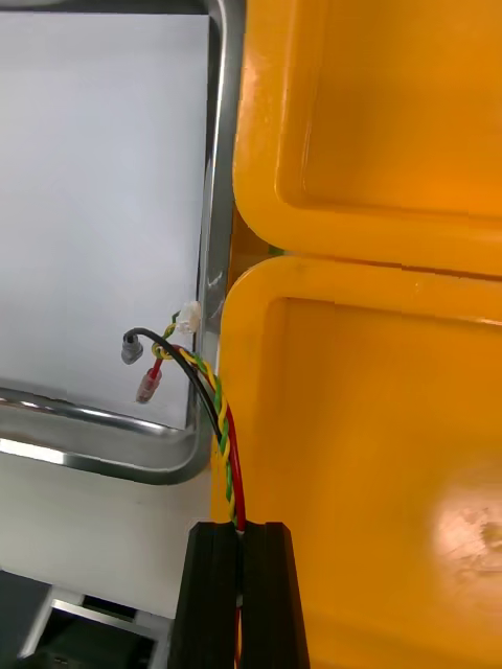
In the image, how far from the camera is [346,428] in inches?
9.15

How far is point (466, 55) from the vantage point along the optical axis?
6.83 inches

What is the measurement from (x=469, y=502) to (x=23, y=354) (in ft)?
0.921

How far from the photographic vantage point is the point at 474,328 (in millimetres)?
204

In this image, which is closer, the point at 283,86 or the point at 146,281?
the point at 283,86

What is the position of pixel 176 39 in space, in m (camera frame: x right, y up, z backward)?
(-0.031, 0.137, -0.190)

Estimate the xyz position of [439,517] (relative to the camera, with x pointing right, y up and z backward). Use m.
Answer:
(0.114, -0.106, -0.237)

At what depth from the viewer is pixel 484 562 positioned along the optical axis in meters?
0.239

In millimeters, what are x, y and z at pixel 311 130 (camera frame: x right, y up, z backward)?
(33, 96, -193)

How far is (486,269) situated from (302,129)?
10.0cm

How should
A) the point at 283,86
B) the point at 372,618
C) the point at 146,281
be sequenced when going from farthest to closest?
1. the point at 372,618
2. the point at 146,281
3. the point at 283,86

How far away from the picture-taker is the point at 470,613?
25.0cm

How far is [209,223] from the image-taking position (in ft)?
0.621

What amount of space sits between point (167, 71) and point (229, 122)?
0.161 feet

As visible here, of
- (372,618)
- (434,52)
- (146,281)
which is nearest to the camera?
(434,52)

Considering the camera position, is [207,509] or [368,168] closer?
[368,168]

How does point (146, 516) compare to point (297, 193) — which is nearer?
point (297, 193)

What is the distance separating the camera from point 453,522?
236 mm

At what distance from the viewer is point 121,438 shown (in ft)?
0.814

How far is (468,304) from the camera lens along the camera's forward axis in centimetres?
14.1

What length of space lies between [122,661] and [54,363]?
1.602 feet

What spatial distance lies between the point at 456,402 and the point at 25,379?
0.259 meters

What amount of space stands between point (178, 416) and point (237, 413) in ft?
0.290
